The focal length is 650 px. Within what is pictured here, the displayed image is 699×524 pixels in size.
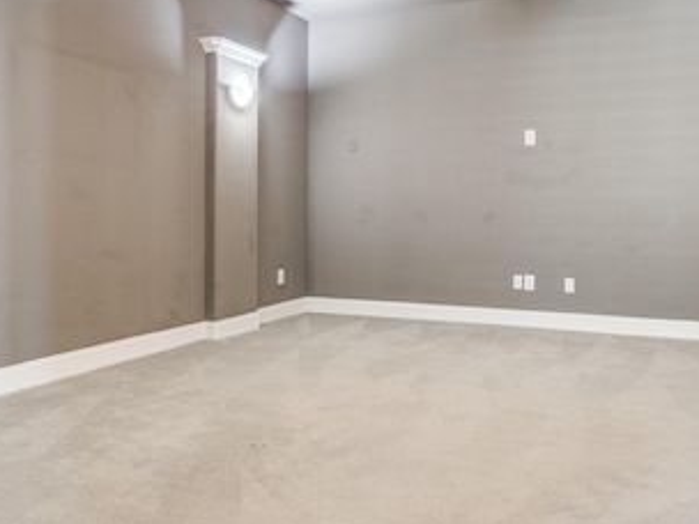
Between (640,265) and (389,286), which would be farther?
(389,286)

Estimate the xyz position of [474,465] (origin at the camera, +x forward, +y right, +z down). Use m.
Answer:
(2.45, 0.48, 0.76)

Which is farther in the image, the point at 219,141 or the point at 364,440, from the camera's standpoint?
the point at 219,141

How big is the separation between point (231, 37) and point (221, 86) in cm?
53

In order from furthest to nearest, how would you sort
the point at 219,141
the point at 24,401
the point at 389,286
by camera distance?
the point at 389,286 → the point at 219,141 → the point at 24,401

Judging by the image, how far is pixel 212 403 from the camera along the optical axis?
3.28 metres

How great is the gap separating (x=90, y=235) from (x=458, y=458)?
257 centimetres

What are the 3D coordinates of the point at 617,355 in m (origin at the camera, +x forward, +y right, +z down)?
(4.19, 1.77, 0.60)

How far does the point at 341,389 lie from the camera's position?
350 cm

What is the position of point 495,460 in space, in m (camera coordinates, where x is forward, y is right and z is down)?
(2.49, 0.57, 0.75)

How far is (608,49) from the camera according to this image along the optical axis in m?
4.86

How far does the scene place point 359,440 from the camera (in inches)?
108

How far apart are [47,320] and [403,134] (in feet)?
10.8

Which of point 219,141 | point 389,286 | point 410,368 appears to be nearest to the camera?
point 410,368

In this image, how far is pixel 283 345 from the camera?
4.60 m

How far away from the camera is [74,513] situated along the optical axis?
2.13 m

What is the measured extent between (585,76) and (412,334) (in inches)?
97.0

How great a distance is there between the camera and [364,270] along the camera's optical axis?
5940 mm

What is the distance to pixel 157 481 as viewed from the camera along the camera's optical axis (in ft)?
7.75

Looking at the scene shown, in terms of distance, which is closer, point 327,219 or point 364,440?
point 364,440

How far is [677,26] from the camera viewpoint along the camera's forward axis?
4633mm

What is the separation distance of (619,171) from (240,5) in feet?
10.8

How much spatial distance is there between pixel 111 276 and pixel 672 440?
3197mm
